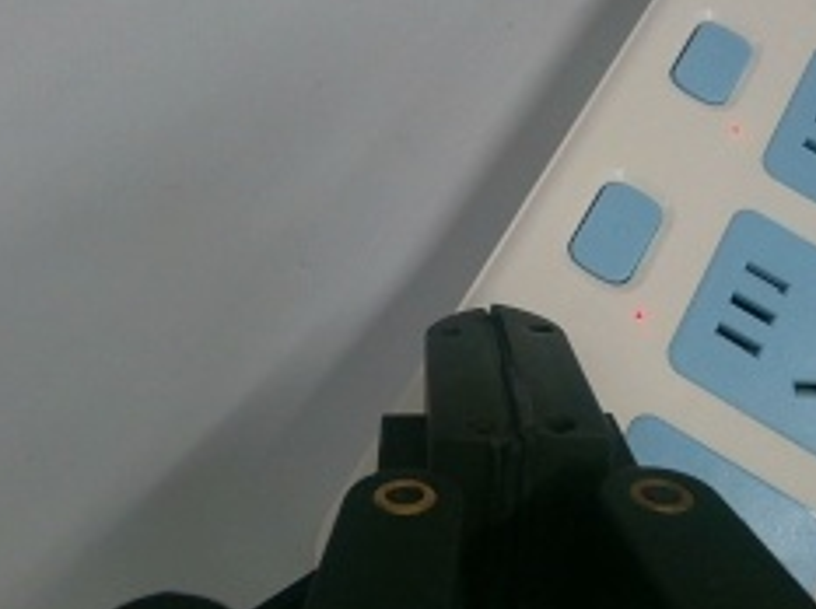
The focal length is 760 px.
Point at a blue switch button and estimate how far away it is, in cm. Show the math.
Position in the image: (712, 64)
Edge pixels: (683, 49), (736, 75)
Size in the image = √((736 - 683)² + (75 - 49)²) = 59 px
Real size ≈ 1.1 cm
Distance from the camera = focal length · real size / size in the image = 760 · 1.1 / 59 = 14.2 cm
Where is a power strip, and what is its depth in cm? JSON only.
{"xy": [737, 236], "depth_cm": 12.9}
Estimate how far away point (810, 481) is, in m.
0.116
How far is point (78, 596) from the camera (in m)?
0.126
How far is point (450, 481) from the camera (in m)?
0.076
